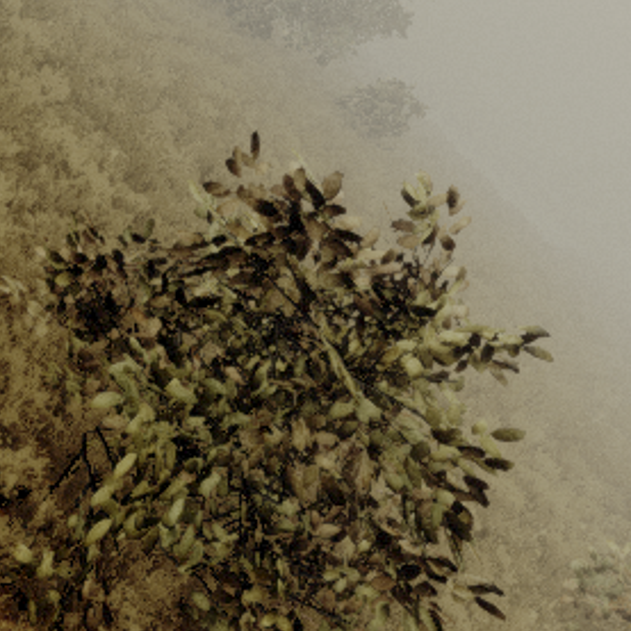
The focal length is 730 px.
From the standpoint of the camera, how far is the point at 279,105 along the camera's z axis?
17.5 m

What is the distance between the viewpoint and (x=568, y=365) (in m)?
17.4

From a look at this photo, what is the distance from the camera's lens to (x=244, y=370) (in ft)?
13.7

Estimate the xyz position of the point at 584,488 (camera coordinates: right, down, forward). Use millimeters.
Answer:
(3864, 2435, 12573)

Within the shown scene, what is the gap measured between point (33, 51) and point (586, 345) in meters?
17.6

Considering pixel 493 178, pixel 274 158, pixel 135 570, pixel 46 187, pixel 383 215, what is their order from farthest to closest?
pixel 493 178 → pixel 383 215 → pixel 274 158 → pixel 46 187 → pixel 135 570

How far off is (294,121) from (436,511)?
15.4 m

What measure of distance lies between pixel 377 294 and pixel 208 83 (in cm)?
1175

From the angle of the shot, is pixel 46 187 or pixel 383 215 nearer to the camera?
pixel 46 187

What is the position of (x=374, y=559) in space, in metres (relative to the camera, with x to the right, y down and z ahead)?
(0.26, 1.22, 4.19)

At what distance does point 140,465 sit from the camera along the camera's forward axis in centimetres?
297

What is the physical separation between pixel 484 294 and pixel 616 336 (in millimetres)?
13430

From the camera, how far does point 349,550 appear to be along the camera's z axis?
165 inches

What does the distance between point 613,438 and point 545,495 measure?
588 centimetres

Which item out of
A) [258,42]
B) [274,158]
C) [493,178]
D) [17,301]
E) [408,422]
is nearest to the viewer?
[408,422]

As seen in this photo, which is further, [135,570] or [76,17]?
[76,17]

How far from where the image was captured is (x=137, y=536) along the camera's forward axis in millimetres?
3331

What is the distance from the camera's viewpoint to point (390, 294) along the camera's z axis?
3.31 m

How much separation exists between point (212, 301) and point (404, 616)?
1.63 m

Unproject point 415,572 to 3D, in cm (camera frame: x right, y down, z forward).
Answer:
(40, 110, 362)

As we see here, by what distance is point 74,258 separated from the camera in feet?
12.5

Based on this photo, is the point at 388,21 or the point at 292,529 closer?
the point at 292,529
